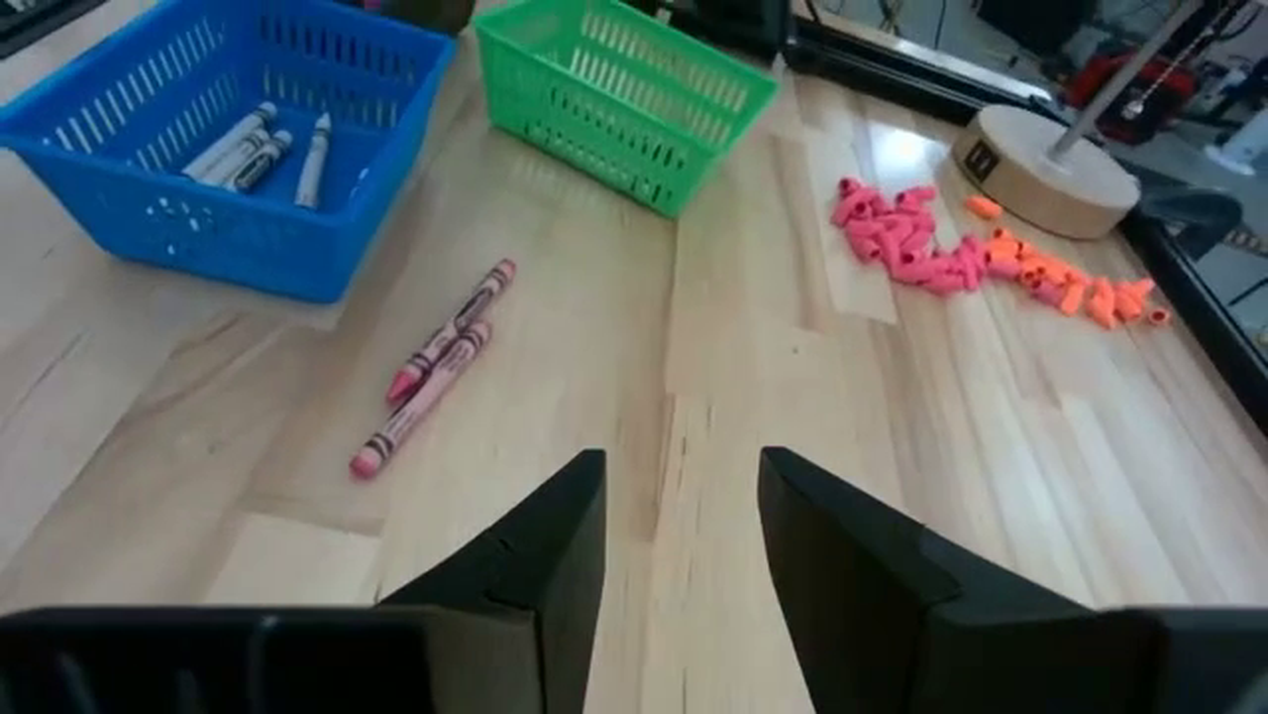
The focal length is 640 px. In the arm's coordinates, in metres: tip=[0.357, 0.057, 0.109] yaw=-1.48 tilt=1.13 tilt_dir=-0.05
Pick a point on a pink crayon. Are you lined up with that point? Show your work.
Pink crayon: at (389, 437)
Going straight down, the gripper lands at: (554, 684)
Error right in the picture ≈ -0.067 m
Error up in the picture ≈ 0.072 m
Picture right, in the arm's axes = (cos(yaw), sin(yaw)) = (cos(-1.48), sin(-1.48)) = (0.091, -0.996)
Picture up, in the arm's axes = (-sin(yaw), cos(yaw)) = (0.996, 0.091)
Move = error right × picture right + error up × picture up = -0.067 × (0.091, -0.996) + 0.072 × (0.996, 0.091) = (0.066, 0.073) m
Target = tip + move = (0.357, 0.057) + (0.066, 0.073) = (0.423, 0.130) m
Length of the move = √(0.066² + 0.073²) = 0.098 m
Lined up (within 0.02 m)? 0.098 ≥ 0.02, so no
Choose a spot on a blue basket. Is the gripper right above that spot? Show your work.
Blue basket: at (107, 127)
Going straight down, the gripper lands at: (554, 684)
Error right in the picture ≈ -0.196 m
Error up in the picture ≈ 0.170 m
Picture right, in the arm's axes = (cos(yaw), sin(yaw)) = (cos(-1.48), sin(-1.48)) = (0.091, -0.996)
Picture up, in the arm's axes = (-sin(yaw), cos(yaw)) = (0.996, 0.091)
Move = error right × picture right + error up × picture up = -0.196 × (0.091, -0.996) + 0.170 × (0.996, 0.091) = (0.151, 0.211) m
Target = tip + move = (0.357, 0.057) + (0.151, 0.211) = (0.508, 0.268) m
Length of the move = √(0.151² + 0.211²) = 0.259 m
Lined up (within 0.02 m)? 0.259 ≥ 0.02, so no
